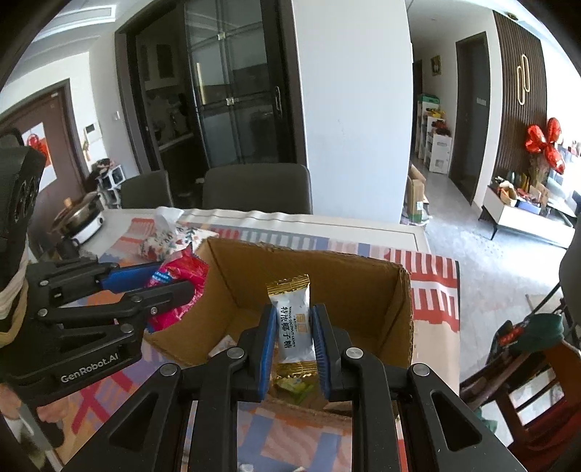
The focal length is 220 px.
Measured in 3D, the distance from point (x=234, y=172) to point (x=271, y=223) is 24.0 cm.
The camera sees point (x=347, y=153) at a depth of 115.7 cm.
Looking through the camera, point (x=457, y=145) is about 223.3 cm away.
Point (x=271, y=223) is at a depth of 56.2 cm.
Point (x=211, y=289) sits 28.3 cm from the camera.
